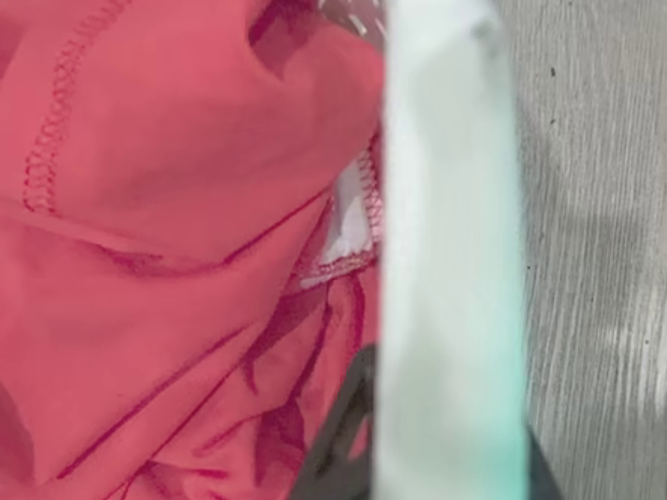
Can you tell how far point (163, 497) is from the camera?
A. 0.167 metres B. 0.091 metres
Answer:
A
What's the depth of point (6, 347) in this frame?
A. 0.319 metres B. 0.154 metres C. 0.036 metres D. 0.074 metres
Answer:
B
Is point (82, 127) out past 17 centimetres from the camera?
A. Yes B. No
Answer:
B
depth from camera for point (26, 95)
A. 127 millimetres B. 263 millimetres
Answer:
A
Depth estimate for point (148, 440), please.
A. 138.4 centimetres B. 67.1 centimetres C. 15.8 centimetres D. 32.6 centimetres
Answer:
C
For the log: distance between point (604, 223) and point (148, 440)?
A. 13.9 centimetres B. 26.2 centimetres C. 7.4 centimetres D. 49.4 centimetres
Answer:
B
